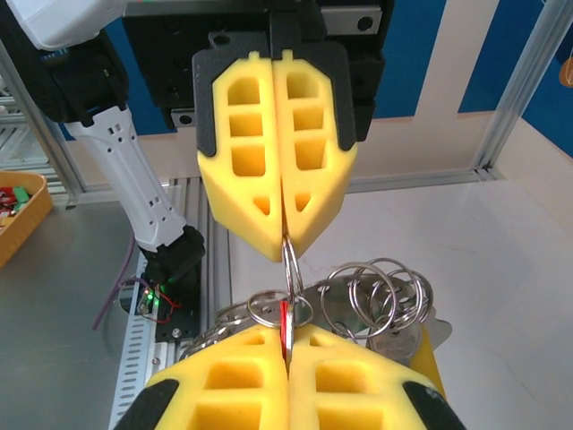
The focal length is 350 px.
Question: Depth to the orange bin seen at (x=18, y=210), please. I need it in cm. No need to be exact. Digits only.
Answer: 73

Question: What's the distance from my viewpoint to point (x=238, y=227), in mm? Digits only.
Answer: 120

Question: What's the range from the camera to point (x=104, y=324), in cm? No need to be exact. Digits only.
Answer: 57

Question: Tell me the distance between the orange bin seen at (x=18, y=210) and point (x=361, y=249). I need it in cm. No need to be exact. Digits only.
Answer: 71

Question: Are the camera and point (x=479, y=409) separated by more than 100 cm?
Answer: no

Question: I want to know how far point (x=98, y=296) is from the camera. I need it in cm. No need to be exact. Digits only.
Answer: 61

